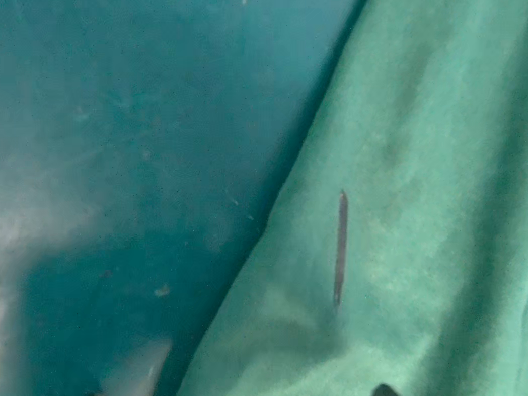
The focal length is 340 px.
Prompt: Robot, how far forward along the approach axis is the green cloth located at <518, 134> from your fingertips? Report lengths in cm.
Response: about 5.7 cm

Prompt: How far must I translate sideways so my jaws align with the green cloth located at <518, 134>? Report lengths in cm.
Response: 10.5 cm to the right

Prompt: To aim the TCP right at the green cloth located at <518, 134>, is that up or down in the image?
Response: up

